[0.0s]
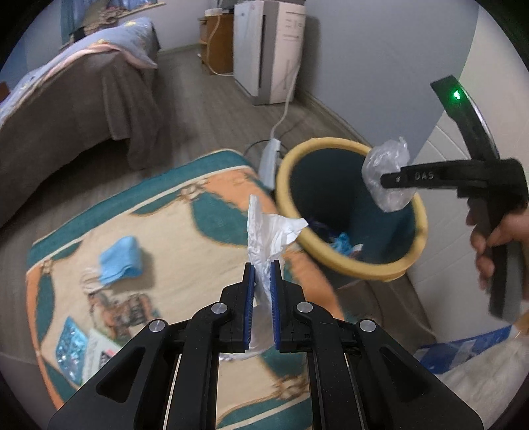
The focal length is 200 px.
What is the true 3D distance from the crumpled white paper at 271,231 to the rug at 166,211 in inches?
7.9

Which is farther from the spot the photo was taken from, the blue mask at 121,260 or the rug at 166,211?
rug

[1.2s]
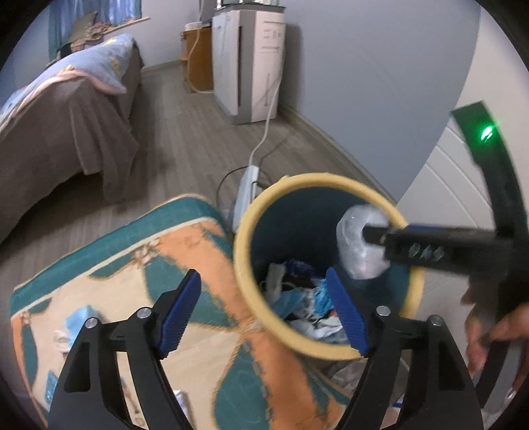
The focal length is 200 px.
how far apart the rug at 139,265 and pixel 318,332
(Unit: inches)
12.8

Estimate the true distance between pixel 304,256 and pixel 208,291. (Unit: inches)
10.8

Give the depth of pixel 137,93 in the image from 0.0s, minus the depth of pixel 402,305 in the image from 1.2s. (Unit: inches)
12.2

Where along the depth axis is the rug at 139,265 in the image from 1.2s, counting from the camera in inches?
8.9

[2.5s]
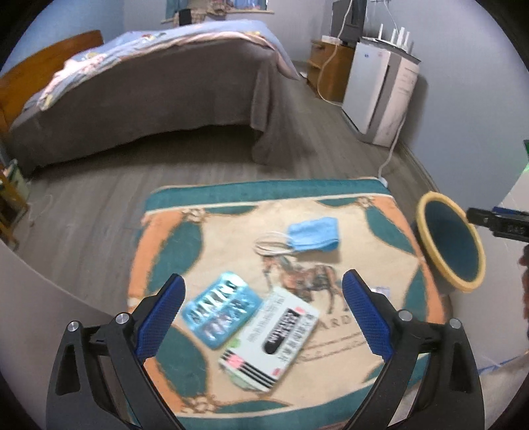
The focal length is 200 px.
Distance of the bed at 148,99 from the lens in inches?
23.4

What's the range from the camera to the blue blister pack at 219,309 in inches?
9.5

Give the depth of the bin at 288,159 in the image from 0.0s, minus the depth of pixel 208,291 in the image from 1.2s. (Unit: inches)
3.2

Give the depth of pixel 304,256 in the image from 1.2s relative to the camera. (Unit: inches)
17.4

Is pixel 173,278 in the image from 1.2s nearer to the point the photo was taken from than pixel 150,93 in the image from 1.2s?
Yes

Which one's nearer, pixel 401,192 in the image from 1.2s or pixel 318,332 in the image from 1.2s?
pixel 318,332 in the image from 1.2s

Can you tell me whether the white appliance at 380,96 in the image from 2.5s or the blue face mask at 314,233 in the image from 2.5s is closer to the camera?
blue face mask

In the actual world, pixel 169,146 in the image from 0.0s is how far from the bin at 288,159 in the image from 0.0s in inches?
24.4

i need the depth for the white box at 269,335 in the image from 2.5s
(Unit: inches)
8.5

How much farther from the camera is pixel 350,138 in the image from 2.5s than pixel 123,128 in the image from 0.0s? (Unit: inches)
20.5

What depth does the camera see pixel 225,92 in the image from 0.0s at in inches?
39.8

